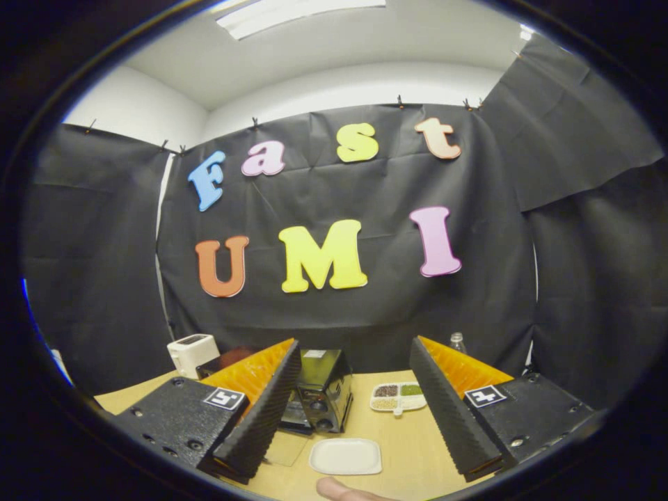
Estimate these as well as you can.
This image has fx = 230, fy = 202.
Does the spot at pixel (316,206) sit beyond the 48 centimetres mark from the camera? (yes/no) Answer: yes
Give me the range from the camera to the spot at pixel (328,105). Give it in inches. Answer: 43.7 inches
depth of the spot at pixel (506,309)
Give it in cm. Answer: 70.9 centimetres
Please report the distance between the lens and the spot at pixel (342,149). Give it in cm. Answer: 94.6 centimetres
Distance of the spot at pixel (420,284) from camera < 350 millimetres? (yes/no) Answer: no
